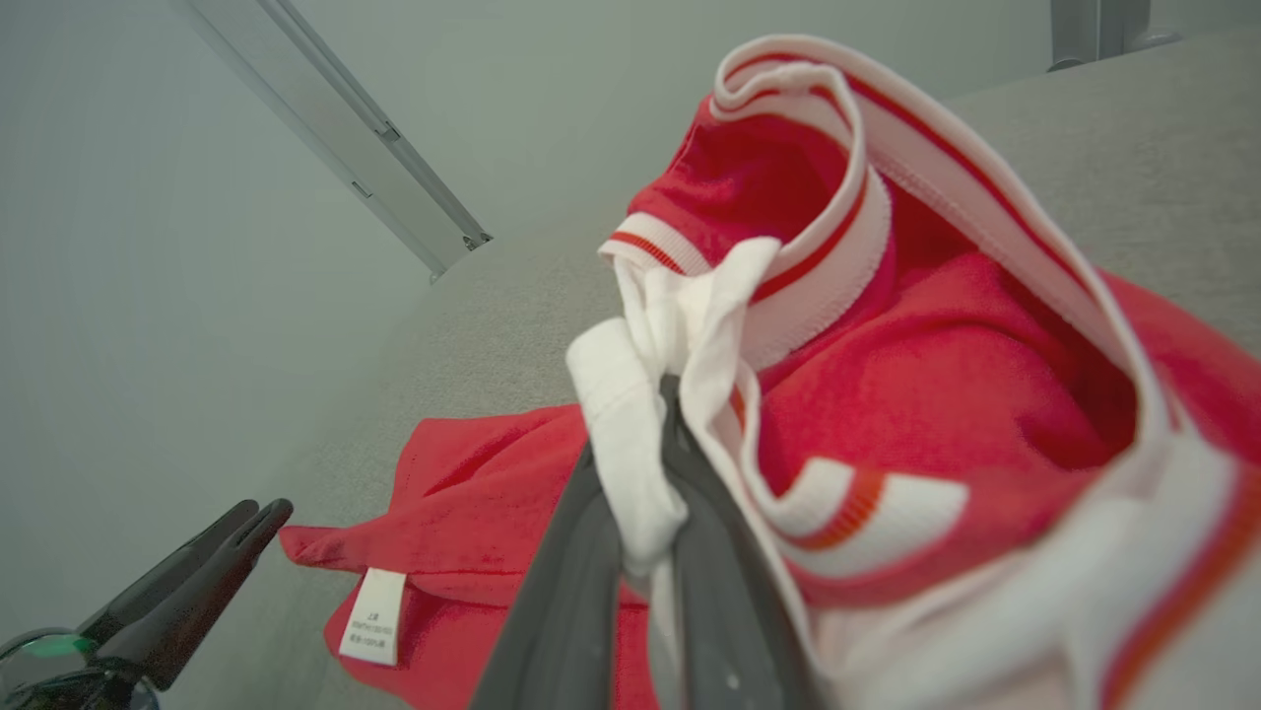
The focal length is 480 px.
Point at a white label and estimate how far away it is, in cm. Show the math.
Location: (371, 617)
Opposite edges: (367, 660), (385, 570)
Apparent size = sqrt((385 - 367)**2 + (660 - 570)**2) = 92 px
Actual size ~ 3.3 cm
Distance from the camera = focal length * actual size / apparent size = 480 * 3.3 / 92 = 17.2 cm
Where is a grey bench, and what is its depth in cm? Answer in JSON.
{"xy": [1134, 177], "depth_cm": 16.4}
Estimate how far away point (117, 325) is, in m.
0.587
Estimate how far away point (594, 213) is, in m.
0.425
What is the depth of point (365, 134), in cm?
89.2
